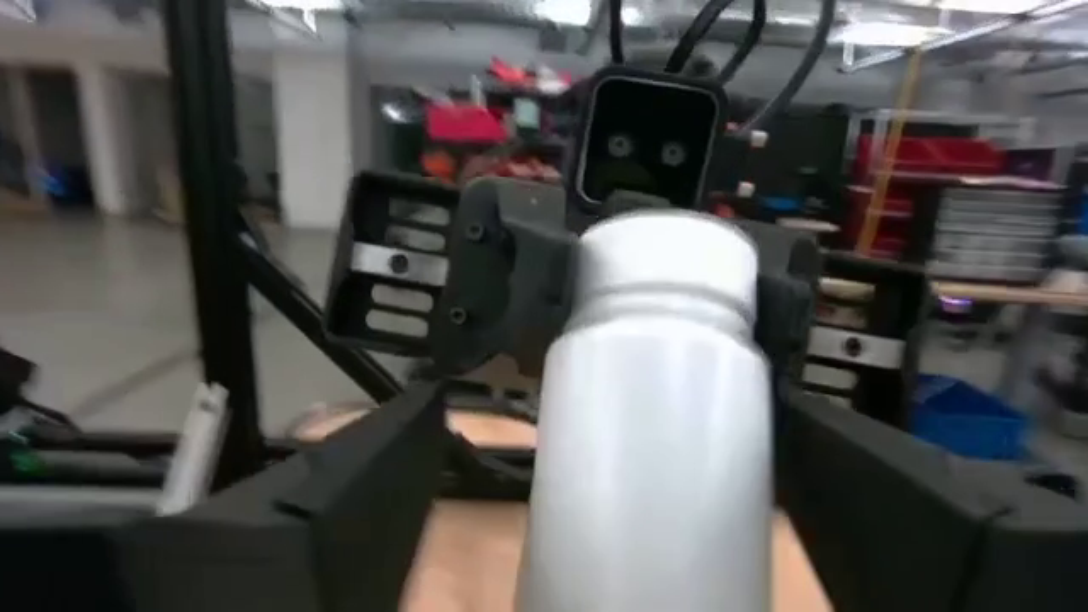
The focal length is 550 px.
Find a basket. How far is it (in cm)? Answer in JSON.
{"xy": [964, 422], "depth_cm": 228.8}
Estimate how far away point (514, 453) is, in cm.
54.8
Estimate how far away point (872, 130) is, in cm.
415.2
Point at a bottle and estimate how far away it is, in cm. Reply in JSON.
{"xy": [648, 541], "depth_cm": 7.7}
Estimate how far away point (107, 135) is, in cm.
463.2
